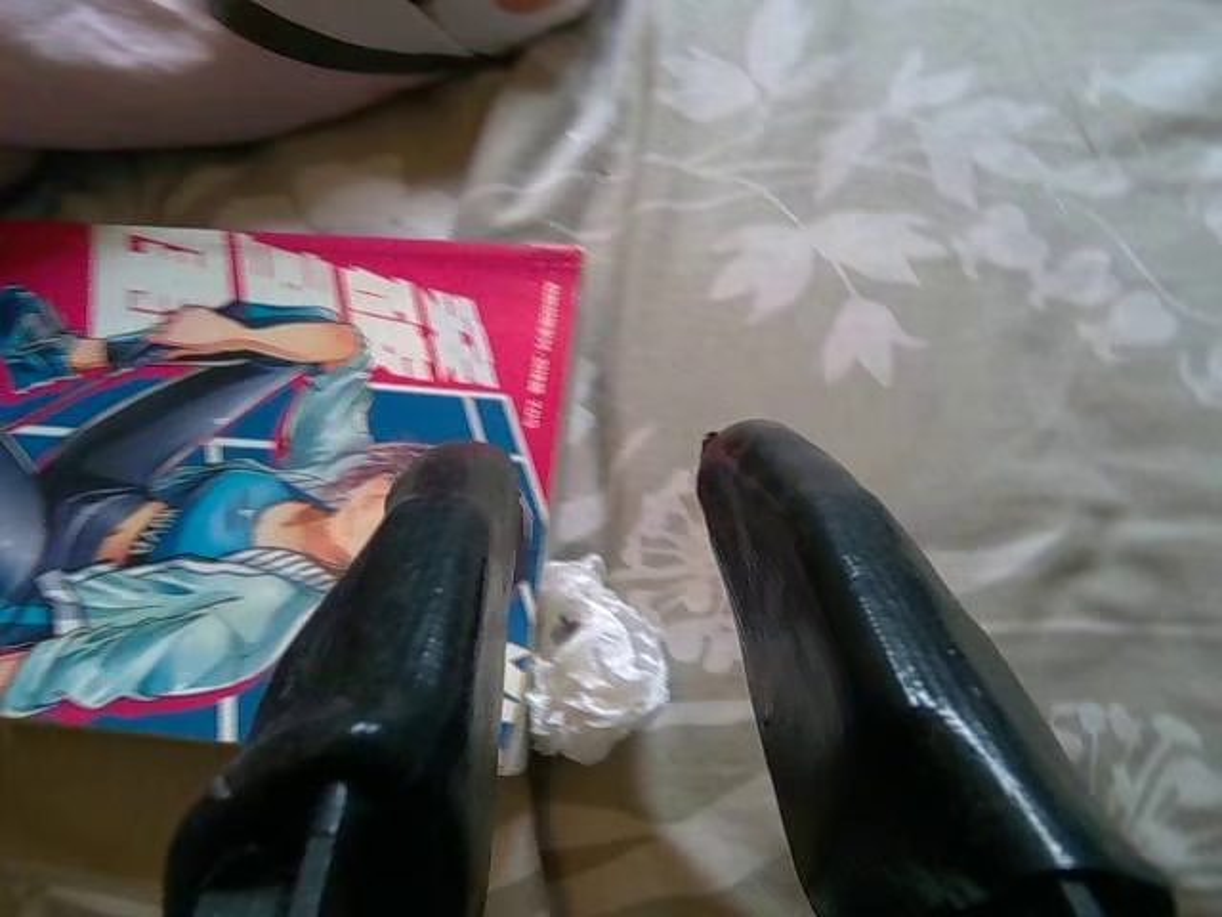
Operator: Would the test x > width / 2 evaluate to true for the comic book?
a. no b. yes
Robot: a
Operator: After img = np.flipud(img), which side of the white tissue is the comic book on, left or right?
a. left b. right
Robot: a
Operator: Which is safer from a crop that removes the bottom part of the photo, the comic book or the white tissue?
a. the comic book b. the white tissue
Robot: a
